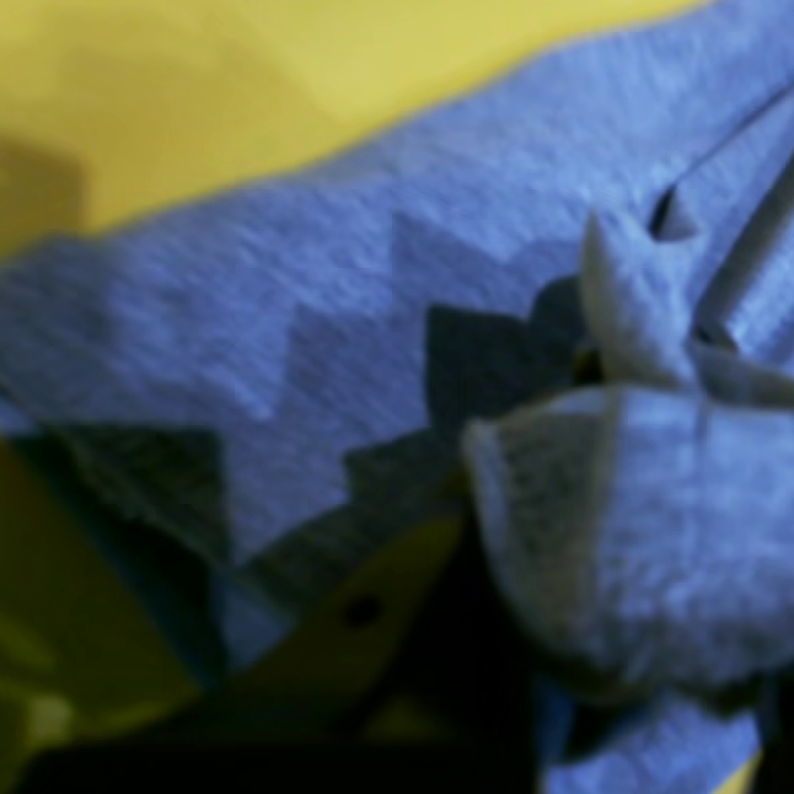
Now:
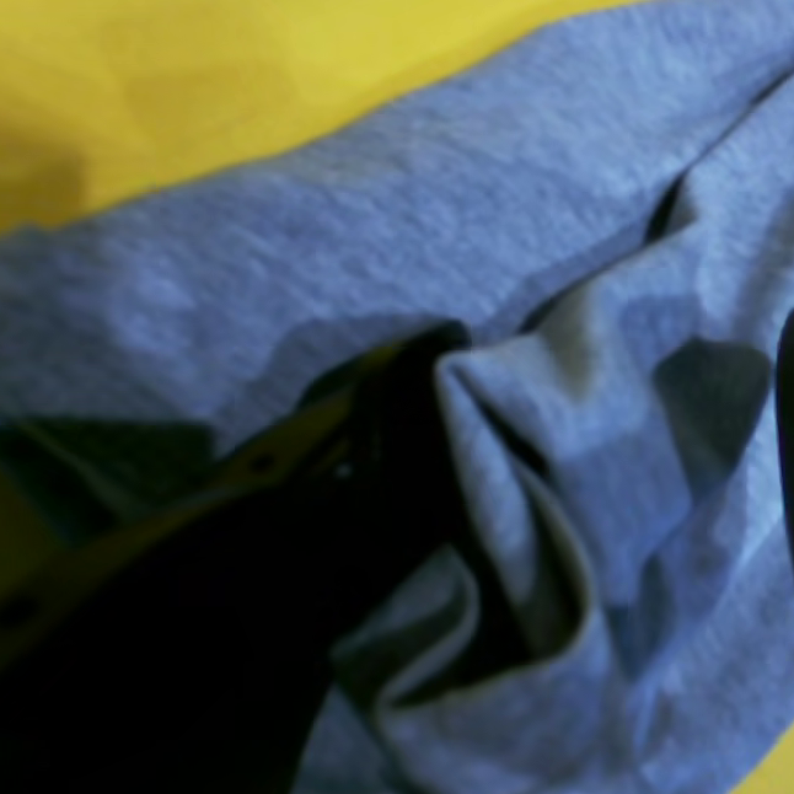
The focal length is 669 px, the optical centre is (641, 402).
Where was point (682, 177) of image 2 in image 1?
[672, 191]
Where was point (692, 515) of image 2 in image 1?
hidden
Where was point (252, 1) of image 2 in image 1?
[251, 13]
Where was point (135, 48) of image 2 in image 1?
[138, 60]
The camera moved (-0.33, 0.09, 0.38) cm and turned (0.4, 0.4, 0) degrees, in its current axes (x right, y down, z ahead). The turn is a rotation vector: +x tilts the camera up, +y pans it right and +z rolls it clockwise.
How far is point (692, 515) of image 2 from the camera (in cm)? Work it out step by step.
Same point in image 1: hidden, so can't triangulate
Estimated depth ≈ 13.9 cm
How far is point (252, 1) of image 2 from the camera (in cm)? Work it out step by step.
Same point in image 1: (251, 13)
Lens distortion: small
Without the rotation = (251, 13) rotated by (-0.4, -0.4, 0) degrees = (246, 18)
Shift in y = 18 − 1 = 17 px
Pixels from centre = 18 − 402 = -384 px
Depth = (focal length × move down − pixels from centre × move ahead) ÷ shift = (669 × 0.09 − (-384) × 0.38) ÷ 17 = (60.21 − (-145.92)) ÷ 17 = 206.13 ÷ 17 = 12.1 cm
